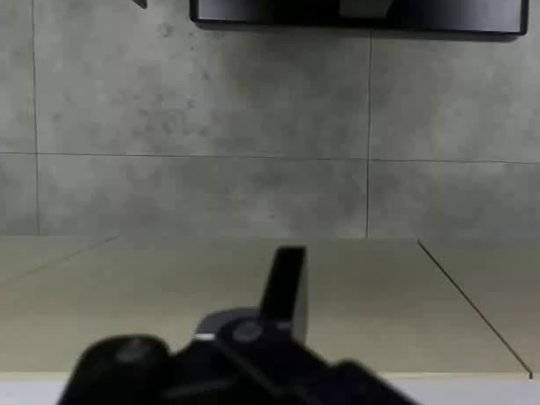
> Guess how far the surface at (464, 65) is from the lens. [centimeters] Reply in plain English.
The surface at (464, 65) is at a depth of 116.9 cm.
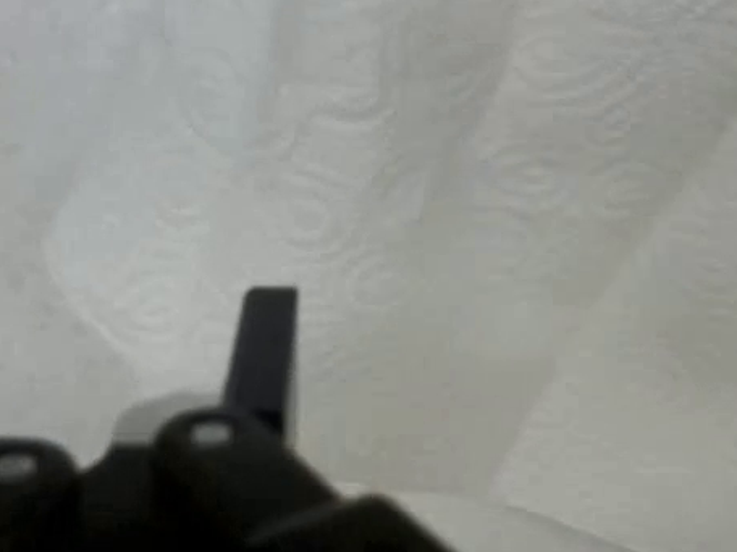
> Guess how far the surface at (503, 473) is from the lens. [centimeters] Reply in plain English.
The surface at (503, 473) is at a depth of 36.6 cm.
